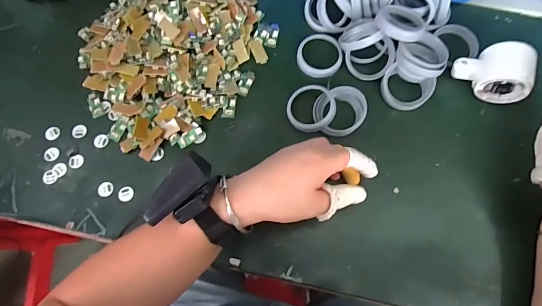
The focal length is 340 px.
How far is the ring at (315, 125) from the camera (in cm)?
41.2
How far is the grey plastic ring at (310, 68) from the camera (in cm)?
44.4
